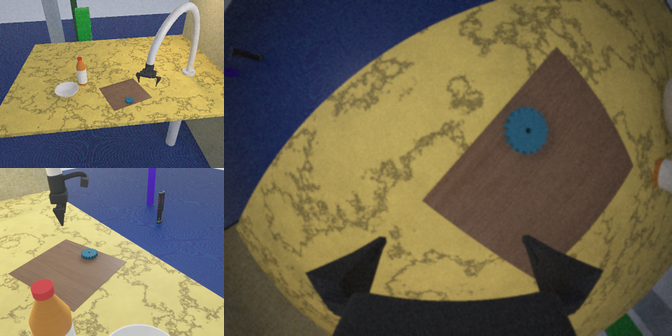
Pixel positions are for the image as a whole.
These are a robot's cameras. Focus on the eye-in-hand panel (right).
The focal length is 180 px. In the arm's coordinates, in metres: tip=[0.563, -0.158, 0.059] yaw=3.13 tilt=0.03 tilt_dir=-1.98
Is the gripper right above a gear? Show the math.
Gear: at (519, 131)
Spot straight below the gripper: (452, 194)
Gap right in the picture ≈ 0.072 m
Gap up in the picture ≈ 0.073 m
Picture right, in the arm's axes = (cos(yaw), sin(yaw)) = (cos(3.13), sin(3.13)) = (-1.000, 0.012)
Picture up, in the arm's axes = (-sin(yaw), cos(yaw)) = (-0.012, -1.000)
Move = gap right × picture right + gap up × picture up = 0.072 × (-1.000, 0.012) + 0.073 × (-0.012, -1.000) = (-0.073, -0.072) m
Target = tip + move = (0.563, -0.158) + (-0.073, -0.072) = (0.490, -0.230) m
Distance to move = √((-0.073)² + (-0.072)²) = 0.103 m
Lined up (within 0.02 m)? 0.103 ≥ 0.02, so no
